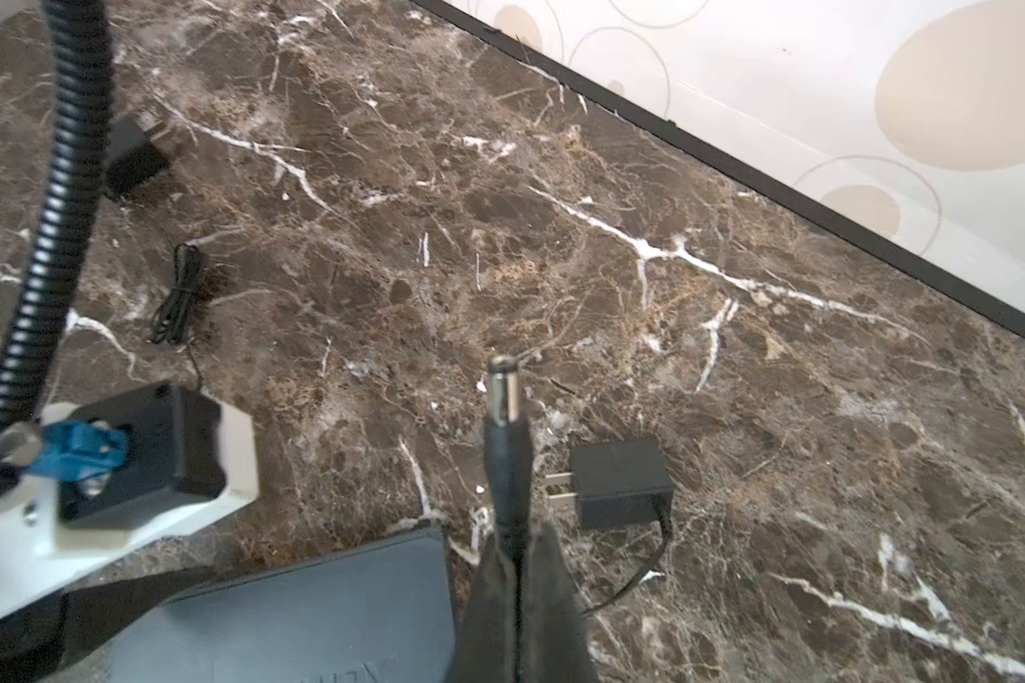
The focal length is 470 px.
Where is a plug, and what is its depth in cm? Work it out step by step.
Location: (620, 482)
Endpoints: (570, 490), (671, 479)
Span in pixels = √((671 − 570)² + (490 − 479)²) = 102 px
Real span ≈ 5.7 cm
Distance = focal length × real span / span in pixels = 470 × 5.7 / 102 = 26.3 cm
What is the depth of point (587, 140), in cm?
38.2
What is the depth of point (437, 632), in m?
0.222
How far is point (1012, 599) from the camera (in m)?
0.251
